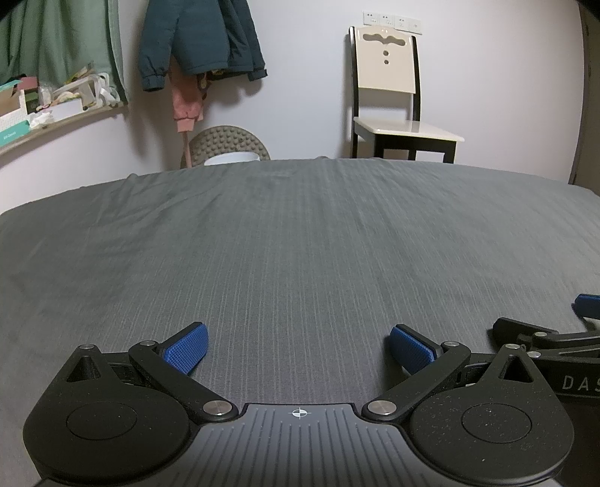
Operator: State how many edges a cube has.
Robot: Twelve edges
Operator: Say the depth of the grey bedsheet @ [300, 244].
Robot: 8.6 in
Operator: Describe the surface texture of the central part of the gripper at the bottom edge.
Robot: Ridged, with parallel grooves
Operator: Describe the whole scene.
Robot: A large surface covered with grey cloth fills most of the view, with a black gripper with blue pads at the bottom edge. Behind it, a chair stands against a pale wall, with clothes hanging to its left. At the far left, a cluttered ledge sits beneath a curtain.
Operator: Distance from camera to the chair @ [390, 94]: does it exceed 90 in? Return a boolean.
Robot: false
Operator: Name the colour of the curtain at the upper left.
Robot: The curtain is green.
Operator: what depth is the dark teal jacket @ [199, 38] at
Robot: 29.2 in
